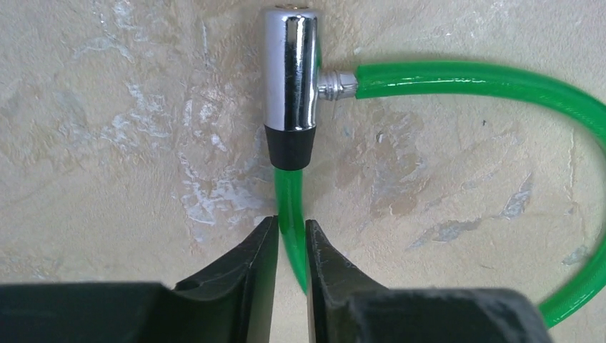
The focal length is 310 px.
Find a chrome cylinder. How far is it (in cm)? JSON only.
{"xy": [291, 44], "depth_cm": 10.0}
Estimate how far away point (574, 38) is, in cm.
12.3
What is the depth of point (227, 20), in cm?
11.1
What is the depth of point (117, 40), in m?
0.112
